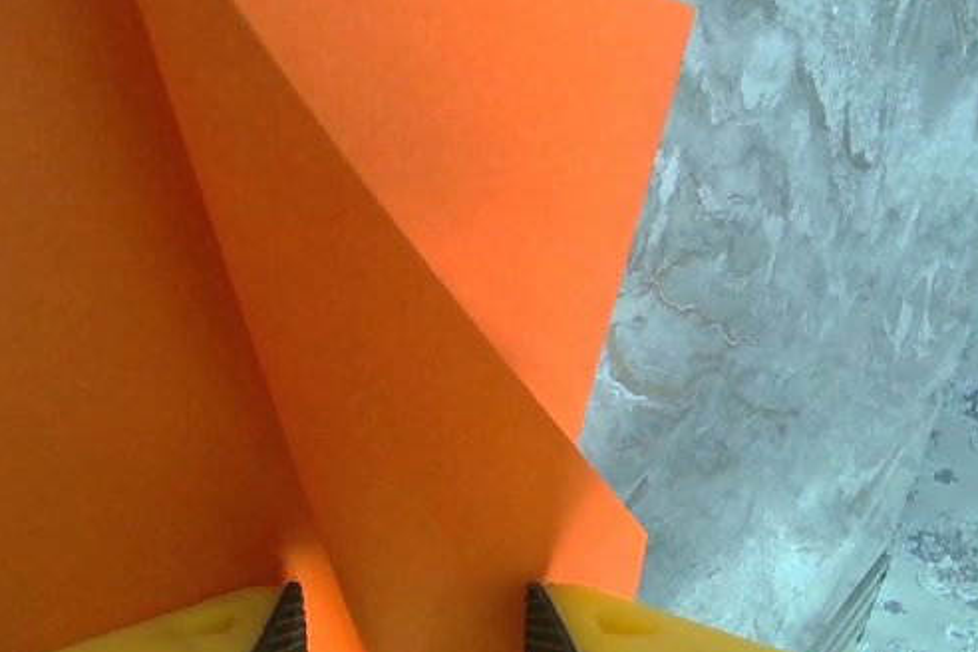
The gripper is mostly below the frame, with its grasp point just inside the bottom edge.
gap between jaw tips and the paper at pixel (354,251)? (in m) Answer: I'd put it at 0.048m.
